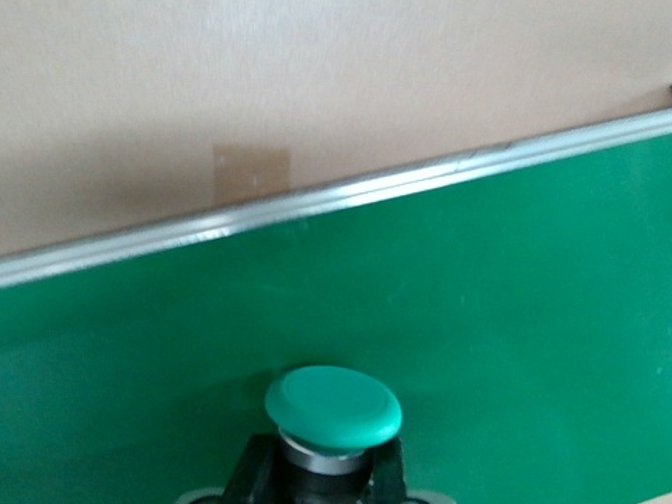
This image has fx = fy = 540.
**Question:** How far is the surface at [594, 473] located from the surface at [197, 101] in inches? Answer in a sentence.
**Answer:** The straight-line distance between the surface at [594, 473] and the surface at [197, 101] is 8.1 inches.

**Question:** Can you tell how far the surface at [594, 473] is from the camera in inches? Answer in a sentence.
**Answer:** Seen from the camera, the surface at [594, 473] lies at a depth of 7.9 inches.

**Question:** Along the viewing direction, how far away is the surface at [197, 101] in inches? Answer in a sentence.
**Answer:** The surface at [197, 101] has a depth from the camera of 8.1 inches.

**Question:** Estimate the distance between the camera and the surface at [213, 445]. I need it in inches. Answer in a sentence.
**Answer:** The camera is separated from the surface at [213, 445] by 6.7 inches.

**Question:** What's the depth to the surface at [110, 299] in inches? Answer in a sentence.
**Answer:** From the viewpoint of this photo, the surface at [110, 299] is 5.9 inches away.

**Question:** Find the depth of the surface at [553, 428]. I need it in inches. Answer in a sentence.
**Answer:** The distance between the lens and the surface at [553, 428] is 7.5 inches.

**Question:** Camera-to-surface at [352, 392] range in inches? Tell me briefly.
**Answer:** The depth at the surface at [352, 392] is 6.2 inches.

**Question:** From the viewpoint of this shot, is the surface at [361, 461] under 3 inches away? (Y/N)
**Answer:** N.

